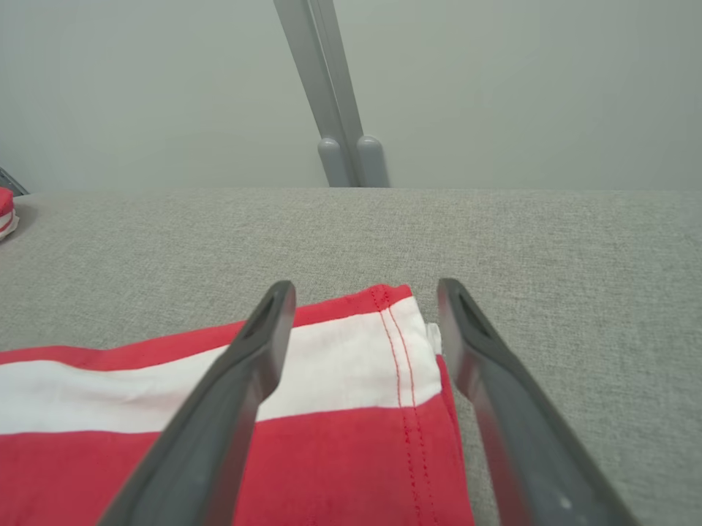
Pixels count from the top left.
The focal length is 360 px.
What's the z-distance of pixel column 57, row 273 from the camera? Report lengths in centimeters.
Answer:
28.1 centimeters
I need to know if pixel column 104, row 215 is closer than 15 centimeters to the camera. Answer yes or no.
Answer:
no
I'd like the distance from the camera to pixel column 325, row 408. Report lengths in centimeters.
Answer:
14.2 centimeters
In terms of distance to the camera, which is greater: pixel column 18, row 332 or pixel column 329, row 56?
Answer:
pixel column 329, row 56
